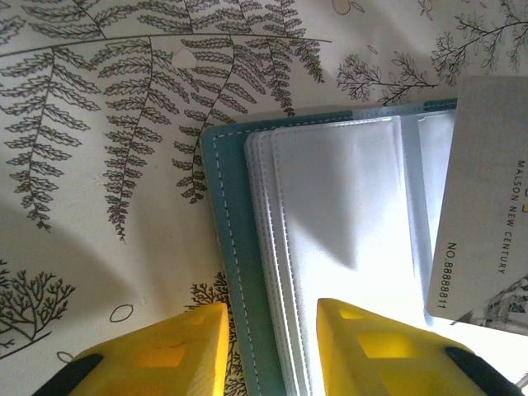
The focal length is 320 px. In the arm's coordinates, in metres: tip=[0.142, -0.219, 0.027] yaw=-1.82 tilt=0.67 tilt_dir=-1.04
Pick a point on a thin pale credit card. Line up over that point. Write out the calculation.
Thin pale credit card: at (488, 190)
Where the gripper would land: (260, 308)
Offset right in the picture ~ 0.068 m
Offset up in the picture ~ 0.036 m
Picture right, in the arm's axes = (cos(yaw), sin(yaw)) = (cos(-1.82), sin(-1.82)) = (-0.247, -0.969)
Picture up, in the arm's axes = (-sin(yaw), cos(yaw)) = (0.969, -0.247)
Move = offset right * picture right + offset up * picture up = 0.068 * (-0.247, -0.969) + 0.036 * (0.969, -0.247) = (0.018, -0.075) m
Goal = tip + move = (0.142, -0.219) + (0.018, -0.075) = (0.160, -0.294) m
Distance to move = sqrt(0.018**2 + (-0.075)**2) = 0.077 m
Lined up to begin with (within 0.02 m)? 0.077 >= 0.02, so no
